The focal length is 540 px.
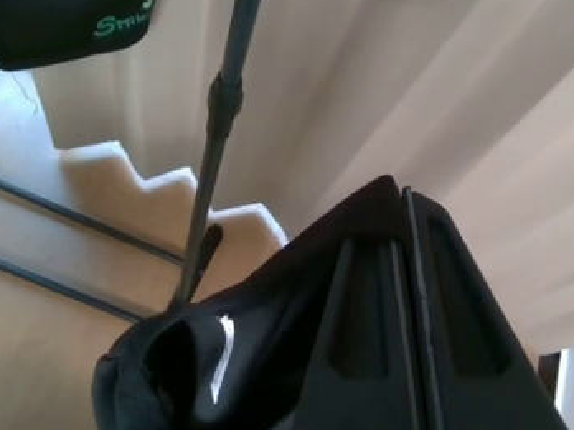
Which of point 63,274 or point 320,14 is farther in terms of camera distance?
point 63,274

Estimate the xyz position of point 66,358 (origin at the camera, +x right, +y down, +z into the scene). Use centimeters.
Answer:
(-46.7, 31.0, 121.0)

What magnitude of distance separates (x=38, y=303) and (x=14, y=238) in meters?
0.16

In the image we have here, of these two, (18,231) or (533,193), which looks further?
(18,231)

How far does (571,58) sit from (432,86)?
213 millimetres

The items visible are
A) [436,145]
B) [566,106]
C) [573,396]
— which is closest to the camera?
[566,106]

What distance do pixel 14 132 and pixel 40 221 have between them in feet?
0.77

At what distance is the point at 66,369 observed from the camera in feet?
3.94

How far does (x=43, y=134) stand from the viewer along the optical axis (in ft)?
4.54

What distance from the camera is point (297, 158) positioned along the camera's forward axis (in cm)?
114.8

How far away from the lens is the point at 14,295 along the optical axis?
1.23m

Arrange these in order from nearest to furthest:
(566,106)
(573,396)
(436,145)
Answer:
1. (566,106)
2. (436,145)
3. (573,396)

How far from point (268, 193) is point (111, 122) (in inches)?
15.30

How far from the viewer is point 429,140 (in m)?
0.91

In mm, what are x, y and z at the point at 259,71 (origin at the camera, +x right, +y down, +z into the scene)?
(-42, -247, 941)

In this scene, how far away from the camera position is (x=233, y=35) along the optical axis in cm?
46.5

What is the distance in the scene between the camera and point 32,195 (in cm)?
131.6

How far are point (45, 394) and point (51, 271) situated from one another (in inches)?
10.55

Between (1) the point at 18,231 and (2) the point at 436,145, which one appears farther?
(1) the point at 18,231

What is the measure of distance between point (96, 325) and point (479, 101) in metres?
0.95

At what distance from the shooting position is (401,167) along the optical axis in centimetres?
99.9

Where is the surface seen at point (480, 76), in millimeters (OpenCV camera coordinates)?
(282, -201, 749)

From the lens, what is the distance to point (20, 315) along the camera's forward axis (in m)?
1.22
